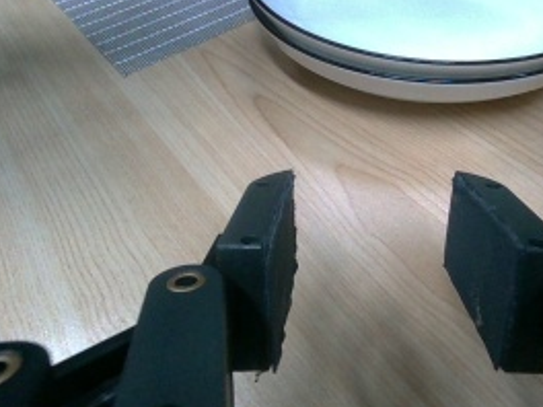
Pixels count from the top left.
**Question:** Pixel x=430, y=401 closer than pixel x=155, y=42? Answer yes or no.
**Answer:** yes

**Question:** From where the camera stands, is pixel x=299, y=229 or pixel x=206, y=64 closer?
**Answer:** pixel x=299, y=229

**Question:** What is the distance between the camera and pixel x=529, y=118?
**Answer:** approx. 17.7 cm

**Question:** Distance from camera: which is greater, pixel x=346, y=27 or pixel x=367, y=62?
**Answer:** pixel x=346, y=27

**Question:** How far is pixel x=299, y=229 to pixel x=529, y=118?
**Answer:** approx. 11.1 cm

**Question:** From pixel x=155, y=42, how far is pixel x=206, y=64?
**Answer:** approx. 3.9 cm

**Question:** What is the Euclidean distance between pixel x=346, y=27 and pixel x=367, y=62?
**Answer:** approx. 7.2 cm

